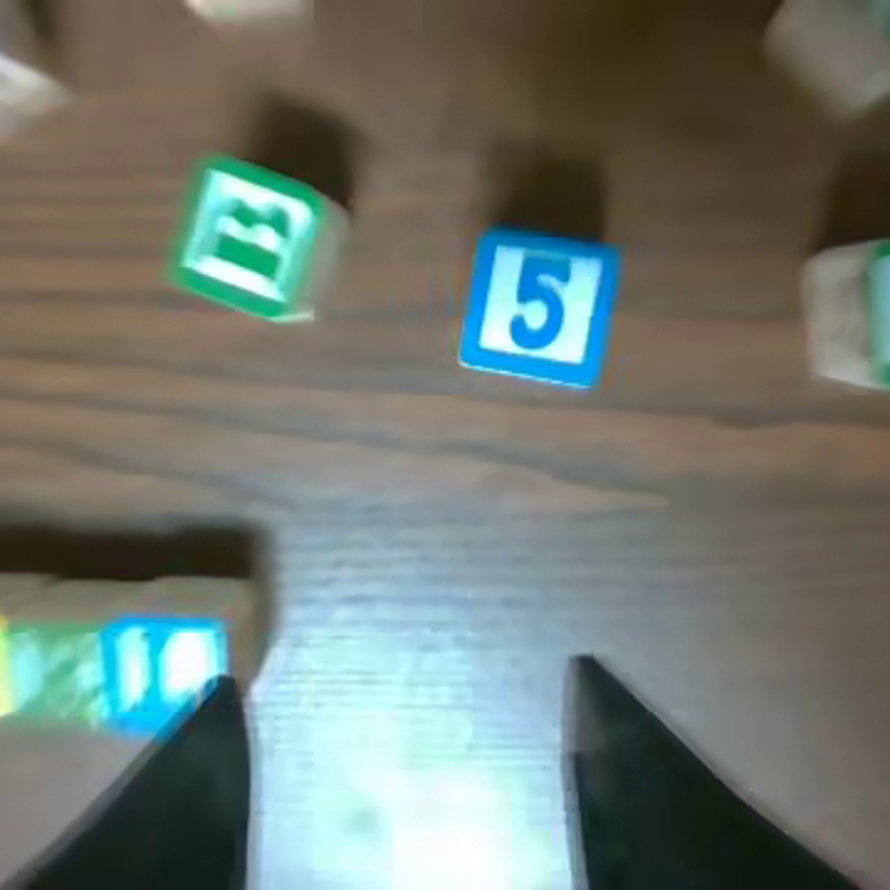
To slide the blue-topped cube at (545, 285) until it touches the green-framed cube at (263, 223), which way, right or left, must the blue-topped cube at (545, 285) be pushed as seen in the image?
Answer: left
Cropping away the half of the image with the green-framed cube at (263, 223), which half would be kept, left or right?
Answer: right
